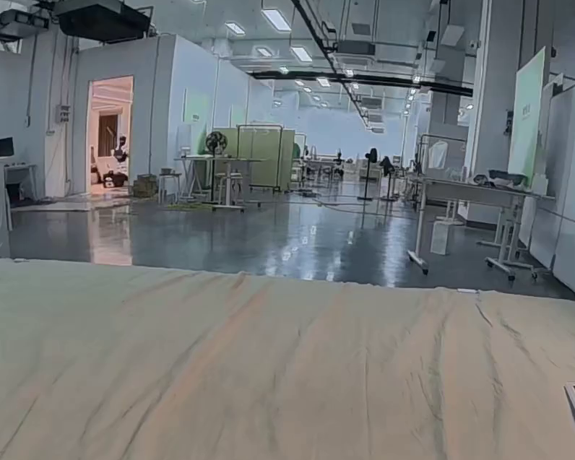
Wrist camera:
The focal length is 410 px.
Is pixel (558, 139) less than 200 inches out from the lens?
yes
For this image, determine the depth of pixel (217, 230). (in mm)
4485 millimetres
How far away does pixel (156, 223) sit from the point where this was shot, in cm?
486.9 centimetres
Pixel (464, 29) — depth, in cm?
620.7 centimetres
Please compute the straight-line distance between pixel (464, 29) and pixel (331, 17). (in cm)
251.1 centimetres
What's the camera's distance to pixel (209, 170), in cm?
645.8 centimetres
